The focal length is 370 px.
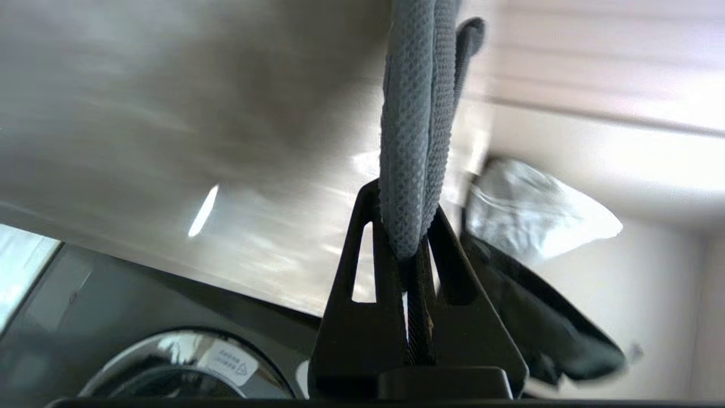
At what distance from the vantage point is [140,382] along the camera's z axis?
0.662 meters

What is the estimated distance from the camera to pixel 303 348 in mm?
634

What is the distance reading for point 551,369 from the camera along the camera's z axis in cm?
62.3

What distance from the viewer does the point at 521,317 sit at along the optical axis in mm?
623

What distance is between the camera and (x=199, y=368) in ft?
2.169
